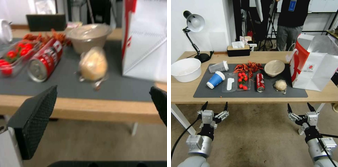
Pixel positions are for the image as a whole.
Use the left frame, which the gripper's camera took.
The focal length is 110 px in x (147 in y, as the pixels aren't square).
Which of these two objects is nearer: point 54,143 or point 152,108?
point 152,108

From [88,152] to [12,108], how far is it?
811mm

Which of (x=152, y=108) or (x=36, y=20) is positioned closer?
(x=152, y=108)

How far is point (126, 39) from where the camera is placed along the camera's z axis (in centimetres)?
28.2

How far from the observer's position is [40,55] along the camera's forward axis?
31.7 cm

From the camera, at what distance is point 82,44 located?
0.394 m

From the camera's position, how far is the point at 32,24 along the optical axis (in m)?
0.749

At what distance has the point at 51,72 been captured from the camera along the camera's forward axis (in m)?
0.339

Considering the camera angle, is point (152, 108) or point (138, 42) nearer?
point (152, 108)

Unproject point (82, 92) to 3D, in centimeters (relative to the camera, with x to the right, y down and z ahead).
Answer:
(-0.2, 1.7, 28.1)

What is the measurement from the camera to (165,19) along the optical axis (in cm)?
23.8

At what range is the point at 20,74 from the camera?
0.359 m

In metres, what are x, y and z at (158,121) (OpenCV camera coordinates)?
(0.153, 0.058, 0.213)

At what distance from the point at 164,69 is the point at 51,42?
1.141ft

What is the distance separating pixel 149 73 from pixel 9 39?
608 mm

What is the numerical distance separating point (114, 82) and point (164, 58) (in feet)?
0.437

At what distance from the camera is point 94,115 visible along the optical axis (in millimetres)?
235
